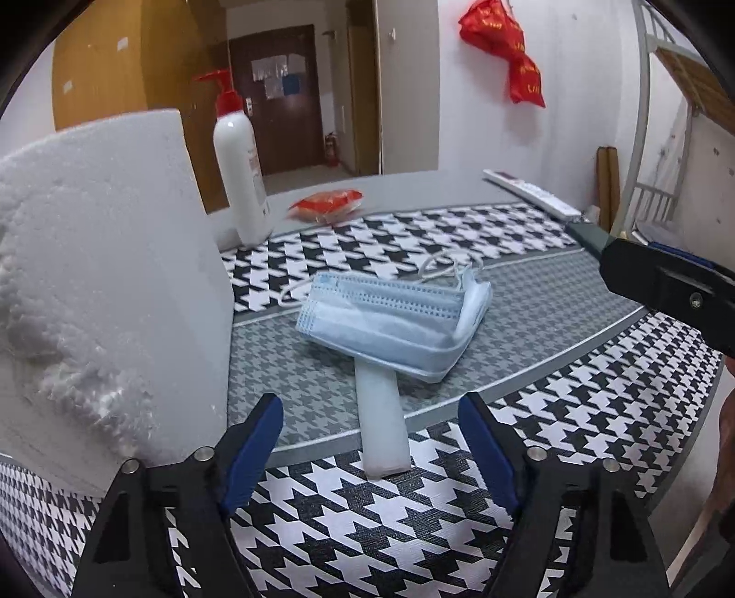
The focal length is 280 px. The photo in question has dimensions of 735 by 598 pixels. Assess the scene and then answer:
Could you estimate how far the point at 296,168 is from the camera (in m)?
3.257

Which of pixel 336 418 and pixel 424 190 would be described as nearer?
pixel 336 418

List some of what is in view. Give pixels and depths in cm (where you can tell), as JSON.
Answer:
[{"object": "large white foam block", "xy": [101, 285]}, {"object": "red packet", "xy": [329, 204], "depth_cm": 29.5}, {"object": "white pump bottle", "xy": [241, 175], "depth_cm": 22.8}, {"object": "white translucent bar", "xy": [381, 422], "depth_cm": 13.2}]

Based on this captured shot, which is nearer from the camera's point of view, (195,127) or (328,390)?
(328,390)

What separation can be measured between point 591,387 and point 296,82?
3.874m

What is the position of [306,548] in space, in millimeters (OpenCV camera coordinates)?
(-29, 104, 95)

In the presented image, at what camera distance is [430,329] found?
0.133 m

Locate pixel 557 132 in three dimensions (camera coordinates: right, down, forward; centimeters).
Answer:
(110.4, -110.1, 111.3)

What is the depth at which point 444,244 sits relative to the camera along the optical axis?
0.265 meters

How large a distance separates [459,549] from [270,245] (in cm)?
30.0

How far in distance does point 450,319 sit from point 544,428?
0.085 m

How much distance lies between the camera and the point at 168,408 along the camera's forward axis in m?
0.089

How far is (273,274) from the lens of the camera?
0.798 ft

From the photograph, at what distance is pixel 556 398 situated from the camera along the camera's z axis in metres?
0.141

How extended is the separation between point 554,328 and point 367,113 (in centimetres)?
268.2

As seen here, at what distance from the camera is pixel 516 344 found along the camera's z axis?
0.567ft

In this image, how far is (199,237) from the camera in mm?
138

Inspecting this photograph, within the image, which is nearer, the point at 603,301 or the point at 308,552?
the point at 308,552
